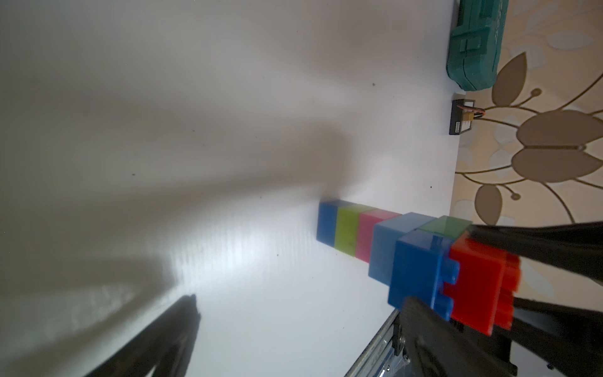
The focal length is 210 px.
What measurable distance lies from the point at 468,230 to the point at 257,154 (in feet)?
0.456

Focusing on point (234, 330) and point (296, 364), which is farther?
point (296, 364)

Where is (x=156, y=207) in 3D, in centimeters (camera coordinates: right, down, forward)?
(-6.4, 0.8, 9.4)

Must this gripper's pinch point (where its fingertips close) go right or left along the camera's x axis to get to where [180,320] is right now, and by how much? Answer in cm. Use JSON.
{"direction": "left", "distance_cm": 4.7}

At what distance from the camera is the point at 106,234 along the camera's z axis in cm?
8.4

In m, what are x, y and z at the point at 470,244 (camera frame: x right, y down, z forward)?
(0.093, 0.029, 0.115)

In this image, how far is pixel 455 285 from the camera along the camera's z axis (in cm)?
10.5

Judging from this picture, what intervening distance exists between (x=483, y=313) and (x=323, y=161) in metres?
0.123

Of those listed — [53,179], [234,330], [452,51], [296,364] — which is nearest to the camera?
[53,179]

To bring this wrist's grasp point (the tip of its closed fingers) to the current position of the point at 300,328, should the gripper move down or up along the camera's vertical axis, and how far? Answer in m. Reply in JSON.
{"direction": "down", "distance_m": 0.062}

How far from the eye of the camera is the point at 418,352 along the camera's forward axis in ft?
0.272

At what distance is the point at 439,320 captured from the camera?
76 millimetres

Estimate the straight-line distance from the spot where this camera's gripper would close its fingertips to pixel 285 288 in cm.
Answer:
6.9

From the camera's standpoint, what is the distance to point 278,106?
13.0cm

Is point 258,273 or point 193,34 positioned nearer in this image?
point 193,34

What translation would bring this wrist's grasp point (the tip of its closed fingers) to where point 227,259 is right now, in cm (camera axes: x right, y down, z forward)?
(-4.2, -1.1, 2.8)

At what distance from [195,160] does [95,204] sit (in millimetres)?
40

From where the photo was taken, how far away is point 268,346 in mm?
157

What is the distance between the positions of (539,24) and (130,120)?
0.766 metres

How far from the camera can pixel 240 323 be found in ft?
0.447

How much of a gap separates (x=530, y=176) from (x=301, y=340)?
2.133 feet

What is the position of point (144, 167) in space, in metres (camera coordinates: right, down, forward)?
(-0.065, -0.008, 0.089)

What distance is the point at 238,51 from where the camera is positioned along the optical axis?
10.8 centimetres

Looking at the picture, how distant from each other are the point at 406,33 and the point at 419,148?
153mm

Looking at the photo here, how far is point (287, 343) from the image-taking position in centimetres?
17.1

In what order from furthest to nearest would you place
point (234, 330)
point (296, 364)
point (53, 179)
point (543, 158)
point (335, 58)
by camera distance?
point (543, 158)
point (296, 364)
point (335, 58)
point (234, 330)
point (53, 179)

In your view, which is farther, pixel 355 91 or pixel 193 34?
pixel 355 91
